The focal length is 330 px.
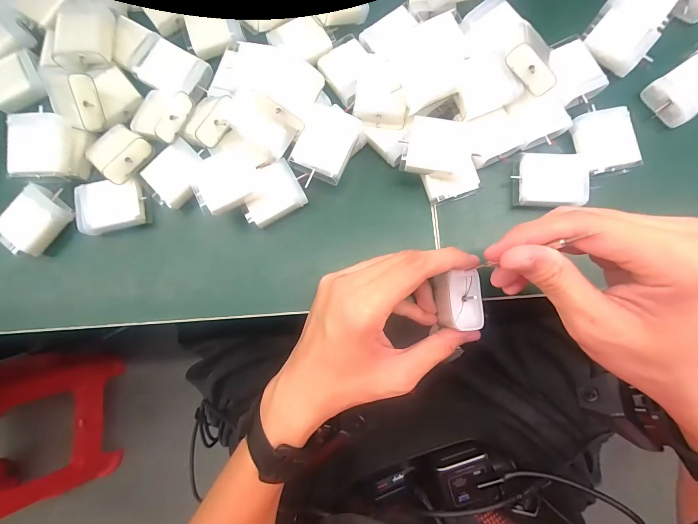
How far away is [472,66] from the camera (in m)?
0.255

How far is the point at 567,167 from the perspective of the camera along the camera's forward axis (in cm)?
26.5

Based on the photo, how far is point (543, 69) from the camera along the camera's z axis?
9.40 inches

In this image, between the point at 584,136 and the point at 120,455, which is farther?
the point at 120,455

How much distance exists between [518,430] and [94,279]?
478mm

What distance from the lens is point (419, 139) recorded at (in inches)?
9.92

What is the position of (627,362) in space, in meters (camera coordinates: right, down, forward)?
(0.144, 0.052, 0.169)

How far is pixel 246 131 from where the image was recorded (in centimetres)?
25.4

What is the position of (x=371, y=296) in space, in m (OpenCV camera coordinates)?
(0.014, 0.021, 0.198)

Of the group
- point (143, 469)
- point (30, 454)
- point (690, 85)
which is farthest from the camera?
point (143, 469)

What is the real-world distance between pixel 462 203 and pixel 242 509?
0.995ft

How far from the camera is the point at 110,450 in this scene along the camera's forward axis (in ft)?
3.211

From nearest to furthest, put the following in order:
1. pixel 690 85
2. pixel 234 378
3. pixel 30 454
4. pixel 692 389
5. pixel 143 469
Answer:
pixel 692 389, pixel 690 85, pixel 234 378, pixel 30 454, pixel 143 469

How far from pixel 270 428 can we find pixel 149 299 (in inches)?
5.82

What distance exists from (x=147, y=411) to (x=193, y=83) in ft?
3.740

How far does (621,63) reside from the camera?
0.277 metres

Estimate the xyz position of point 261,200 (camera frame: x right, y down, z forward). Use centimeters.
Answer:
(-7.1, -5.0, 26.6)

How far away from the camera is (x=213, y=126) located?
256 mm

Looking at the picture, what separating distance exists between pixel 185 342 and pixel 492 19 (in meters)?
0.508

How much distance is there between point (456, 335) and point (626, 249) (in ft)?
0.368

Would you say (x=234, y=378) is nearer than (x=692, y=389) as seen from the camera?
No

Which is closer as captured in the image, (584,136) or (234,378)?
(584,136)

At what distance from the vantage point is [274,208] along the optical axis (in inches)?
10.47
